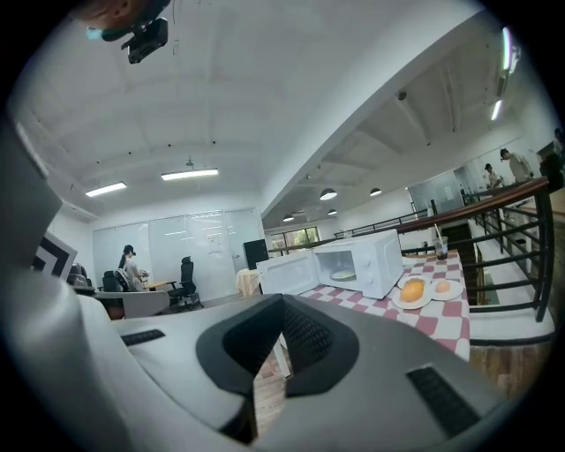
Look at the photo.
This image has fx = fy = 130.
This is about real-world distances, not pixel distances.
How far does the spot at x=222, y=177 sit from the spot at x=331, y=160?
3.32 meters

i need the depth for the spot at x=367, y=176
4.67 meters

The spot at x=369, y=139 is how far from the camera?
2.91 meters

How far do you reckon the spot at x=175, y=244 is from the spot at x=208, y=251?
0.91 meters

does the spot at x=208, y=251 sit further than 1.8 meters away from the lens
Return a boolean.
True

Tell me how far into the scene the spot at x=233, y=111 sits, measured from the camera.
1.95 meters

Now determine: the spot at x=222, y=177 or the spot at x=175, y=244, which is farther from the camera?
The spot at x=222, y=177

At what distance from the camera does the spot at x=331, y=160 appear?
3.68 meters

